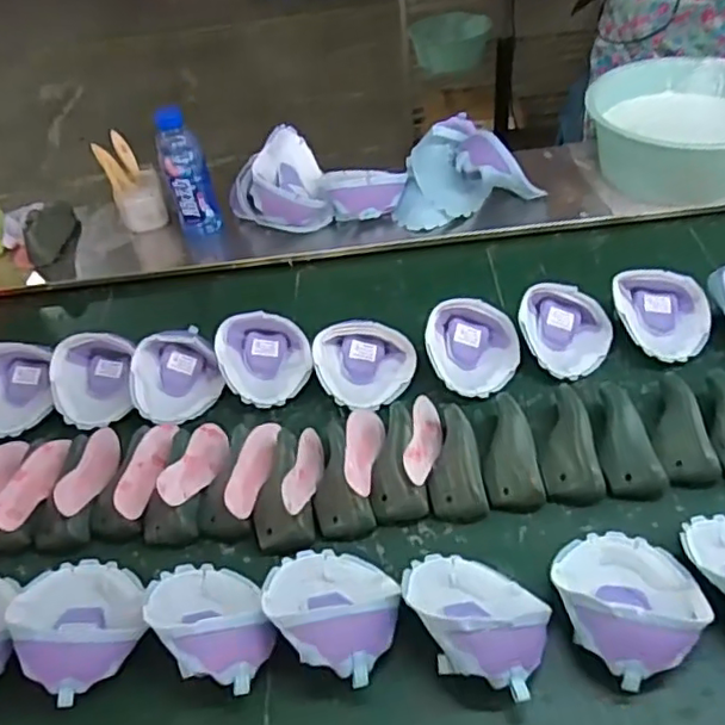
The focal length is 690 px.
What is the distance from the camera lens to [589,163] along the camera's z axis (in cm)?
122.3

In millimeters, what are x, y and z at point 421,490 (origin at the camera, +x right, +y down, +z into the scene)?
(63, 138, 737)

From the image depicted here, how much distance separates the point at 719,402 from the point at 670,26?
2.930 ft

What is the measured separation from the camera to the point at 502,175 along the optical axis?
3.392 feet

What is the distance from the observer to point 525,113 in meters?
2.672

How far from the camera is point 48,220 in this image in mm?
1179

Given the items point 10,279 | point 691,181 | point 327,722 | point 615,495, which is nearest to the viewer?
point 327,722

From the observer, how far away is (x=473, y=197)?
3.808 ft

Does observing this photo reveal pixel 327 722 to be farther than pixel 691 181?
No

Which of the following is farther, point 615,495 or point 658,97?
point 658,97

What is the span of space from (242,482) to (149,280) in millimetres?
537

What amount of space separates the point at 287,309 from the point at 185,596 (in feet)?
1.542

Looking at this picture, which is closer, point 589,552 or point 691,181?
point 589,552

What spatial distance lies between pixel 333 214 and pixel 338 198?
0.095 ft

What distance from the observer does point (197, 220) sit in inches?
45.60

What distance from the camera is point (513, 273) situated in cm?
106.4

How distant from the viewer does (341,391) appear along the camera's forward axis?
0.868 metres

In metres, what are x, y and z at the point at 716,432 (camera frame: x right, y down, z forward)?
(0.396, 0.078, 0.767)

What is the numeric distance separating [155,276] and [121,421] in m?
0.359

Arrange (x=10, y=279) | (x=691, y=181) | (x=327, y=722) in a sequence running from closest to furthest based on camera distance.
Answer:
(x=327, y=722), (x=691, y=181), (x=10, y=279)

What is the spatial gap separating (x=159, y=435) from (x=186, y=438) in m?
0.040

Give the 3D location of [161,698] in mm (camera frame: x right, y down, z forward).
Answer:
(-184, 307, 627)

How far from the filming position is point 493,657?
1.873 ft
